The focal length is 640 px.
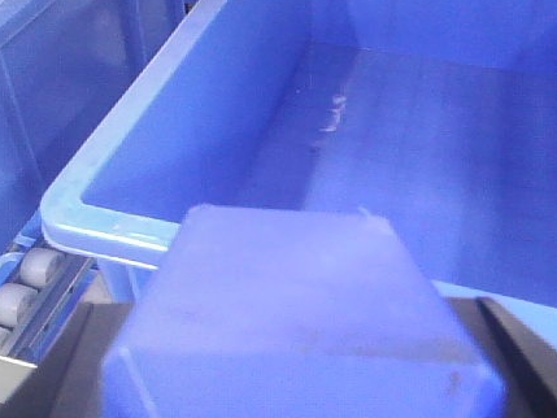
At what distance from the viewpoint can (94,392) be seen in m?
0.087

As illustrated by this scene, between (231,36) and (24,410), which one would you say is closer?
(24,410)

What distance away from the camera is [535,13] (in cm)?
61.2

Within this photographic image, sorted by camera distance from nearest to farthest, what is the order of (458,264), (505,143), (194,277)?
1. (194,277)
2. (458,264)
3. (505,143)

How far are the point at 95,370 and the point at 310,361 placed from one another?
37mm

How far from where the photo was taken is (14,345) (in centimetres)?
44.6

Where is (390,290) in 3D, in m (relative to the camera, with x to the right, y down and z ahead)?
(0.015, 0.011, 0.085)

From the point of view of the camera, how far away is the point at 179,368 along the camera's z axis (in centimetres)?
6.8

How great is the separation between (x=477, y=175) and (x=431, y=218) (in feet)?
0.228

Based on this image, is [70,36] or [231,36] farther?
[70,36]

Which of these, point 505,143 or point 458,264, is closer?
point 458,264

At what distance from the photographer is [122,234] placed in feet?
0.905

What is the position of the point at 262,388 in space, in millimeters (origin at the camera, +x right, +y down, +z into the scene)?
(-2, 18, 66)

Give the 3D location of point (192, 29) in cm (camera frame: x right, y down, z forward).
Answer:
(-5.4, -11.4, 40.1)

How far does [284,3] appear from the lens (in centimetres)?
57.2

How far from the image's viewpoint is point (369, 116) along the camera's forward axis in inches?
23.93

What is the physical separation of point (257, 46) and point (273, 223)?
430 mm

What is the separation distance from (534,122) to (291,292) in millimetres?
577

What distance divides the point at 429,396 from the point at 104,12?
0.527m

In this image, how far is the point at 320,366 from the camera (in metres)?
0.068

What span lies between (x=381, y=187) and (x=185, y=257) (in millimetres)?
458

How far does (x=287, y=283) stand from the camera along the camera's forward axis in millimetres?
85

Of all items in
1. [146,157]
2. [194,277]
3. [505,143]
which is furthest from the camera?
[505,143]
